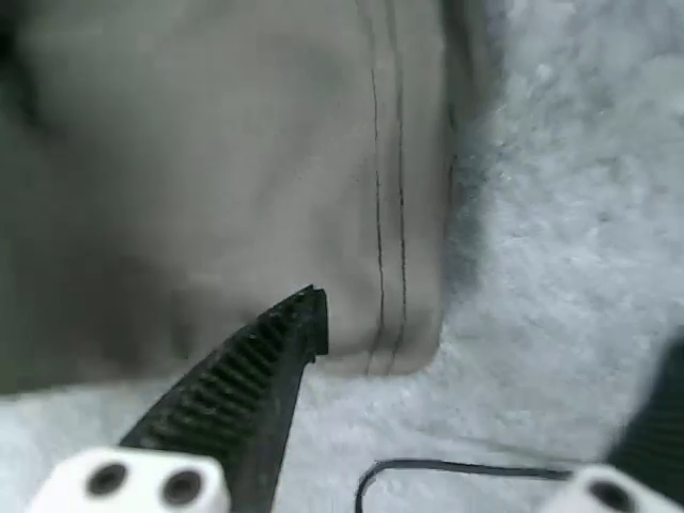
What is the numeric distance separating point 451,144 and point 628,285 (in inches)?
2.89

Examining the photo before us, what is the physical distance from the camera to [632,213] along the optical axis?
5.84 inches

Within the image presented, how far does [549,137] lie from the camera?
0.472ft

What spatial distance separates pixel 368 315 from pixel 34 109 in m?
0.129

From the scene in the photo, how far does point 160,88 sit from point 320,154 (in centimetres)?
5.1

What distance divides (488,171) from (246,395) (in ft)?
0.328

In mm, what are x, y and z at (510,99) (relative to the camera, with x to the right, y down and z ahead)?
(51, -44, 142)

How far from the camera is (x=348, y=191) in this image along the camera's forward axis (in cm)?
15.1

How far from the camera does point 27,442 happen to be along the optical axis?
0.224 meters

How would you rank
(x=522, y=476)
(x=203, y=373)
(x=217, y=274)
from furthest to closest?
(x=522, y=476)
(x=217, y=274)
(x=203, y=373)

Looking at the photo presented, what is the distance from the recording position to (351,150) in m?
0.147

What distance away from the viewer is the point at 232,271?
0.164 metres

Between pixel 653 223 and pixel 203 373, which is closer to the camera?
pixel 203 373

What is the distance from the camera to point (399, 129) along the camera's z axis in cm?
14.9

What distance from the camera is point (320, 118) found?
5.77 inches

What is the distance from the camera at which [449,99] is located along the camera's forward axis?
0.474 feet

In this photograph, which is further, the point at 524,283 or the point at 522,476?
the point at 522,476

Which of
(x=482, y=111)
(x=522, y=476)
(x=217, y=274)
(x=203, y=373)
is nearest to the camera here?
(x=203, y=373)

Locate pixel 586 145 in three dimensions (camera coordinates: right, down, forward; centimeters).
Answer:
(7.4, -3.0, 14.3)

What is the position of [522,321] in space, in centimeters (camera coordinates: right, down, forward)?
(6.3, 2.4, 16.6)

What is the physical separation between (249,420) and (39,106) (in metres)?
0.128

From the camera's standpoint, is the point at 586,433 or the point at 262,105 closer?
the point at 262,105
